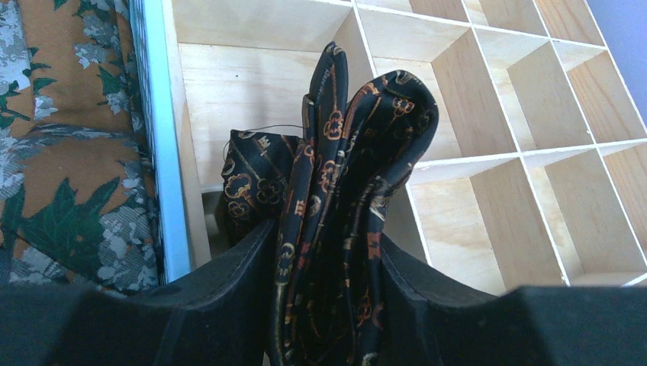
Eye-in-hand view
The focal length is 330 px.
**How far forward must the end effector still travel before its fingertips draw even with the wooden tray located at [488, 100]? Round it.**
About 5 in.

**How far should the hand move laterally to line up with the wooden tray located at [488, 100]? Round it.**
Right 5 in.

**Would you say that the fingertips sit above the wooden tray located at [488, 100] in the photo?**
No.

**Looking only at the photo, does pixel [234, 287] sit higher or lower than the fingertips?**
Lower.

